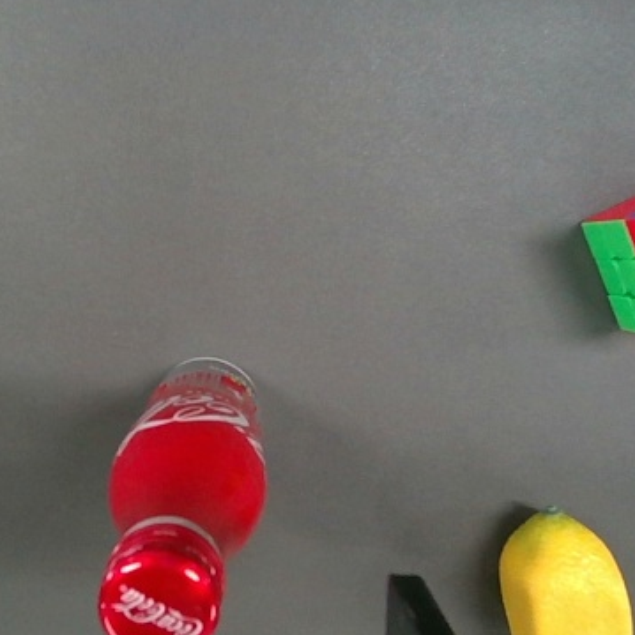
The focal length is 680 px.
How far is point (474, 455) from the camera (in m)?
0.341
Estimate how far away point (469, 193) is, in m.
0.322
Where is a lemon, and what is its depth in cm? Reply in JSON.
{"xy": [566, 596], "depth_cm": 30.6}
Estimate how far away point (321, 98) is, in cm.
31.5
